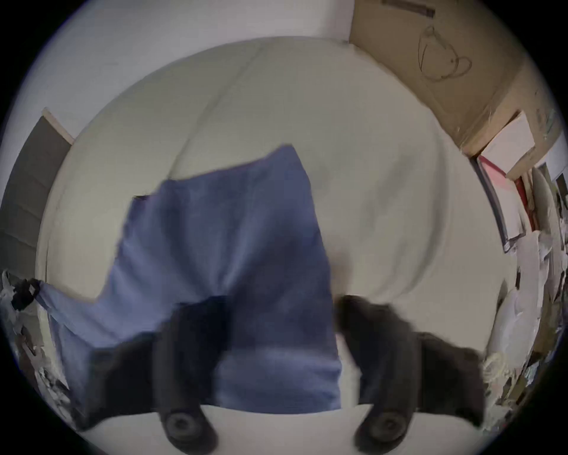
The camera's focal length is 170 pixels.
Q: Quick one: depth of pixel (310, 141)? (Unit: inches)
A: 5.1in from the camera.
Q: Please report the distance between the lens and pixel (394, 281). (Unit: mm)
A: About 96mm from the camera.
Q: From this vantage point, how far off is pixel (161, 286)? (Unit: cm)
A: Pixel (161, 286) sits about 9.7cm away.
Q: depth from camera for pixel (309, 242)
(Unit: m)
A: Its depth is about 0.108m.
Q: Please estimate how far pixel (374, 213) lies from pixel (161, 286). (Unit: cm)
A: ~16.5cm
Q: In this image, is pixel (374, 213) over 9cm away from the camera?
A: yes
